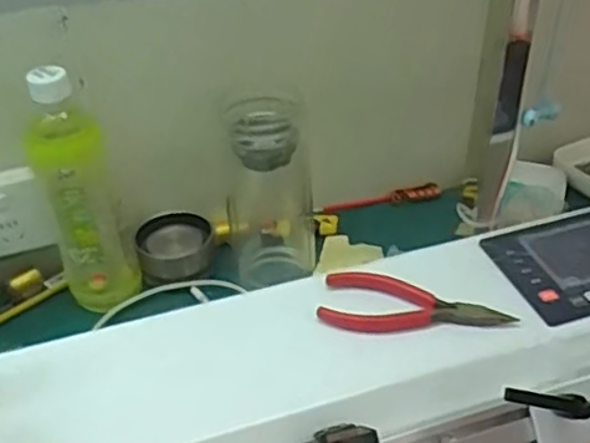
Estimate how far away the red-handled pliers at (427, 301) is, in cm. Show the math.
Opposite edges: (319, 319), (519, 319)
Actual size parallel to the image plane ≈ 13.2 cm
Size in the image = 519 - 319 = 200 px
Focal length ≈ 730 px
Distance = focal length * actual size / size in the image = 730 * 13.2 / 200 = 48.2 cm
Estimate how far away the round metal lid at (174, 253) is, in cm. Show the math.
Opposite edges: (134, 245), (215, 245)
Actual size parallel to the image plane ≈ 7.8 cm
Size in the image = 215 - 134 = 81 px
Distance = focal length * actual size / size in the image = 730 * 7.8 / 81 = 70.3 cm
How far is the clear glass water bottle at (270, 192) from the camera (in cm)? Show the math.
Opposite edges: (260, 95), (275, 284)
Actual size parallel to the image plane ≈ 17.2 cm
Size in the image = sqrt((275 - 260)^2 + (284 - 95)^2) = 190 px
Distance = focal length * actual size / size in the image = 730 * 17.2 / 190 = 66.1 cm
